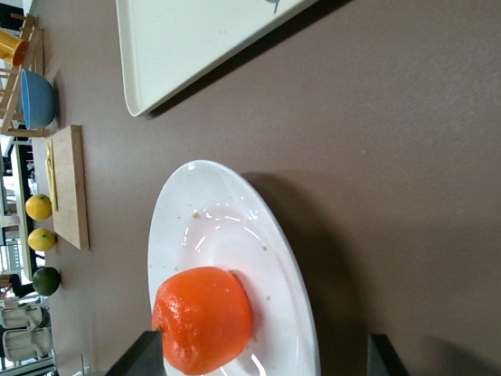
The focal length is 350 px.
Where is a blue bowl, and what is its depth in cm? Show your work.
Position in the image: (39, 95)
Edges: (37, 74), (40, 127)
Span in pixels = √((40 - 37)² + (127 - 74)²) = 53 px
Real span ≈ 11.8 cm
Depth = focal length × real span / span in pixels = 350 × 11.8 / 53 = 77.9 cm
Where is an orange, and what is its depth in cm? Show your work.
Position in the image: (202, 311)
Edges: (183, 272), (221, 365)
Span in pixels = √((221 - 183)² + (365 - 272)²) = 100 px
Real span ≈ 6.9 cm
Depth = focal length × real span / span in pixels = 350 × 6.9 / 100 = 24.1 cm
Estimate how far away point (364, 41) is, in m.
0.173
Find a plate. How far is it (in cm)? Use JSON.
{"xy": [212, 220], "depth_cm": 27.7}
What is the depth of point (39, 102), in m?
0.778
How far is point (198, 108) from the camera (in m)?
0.305
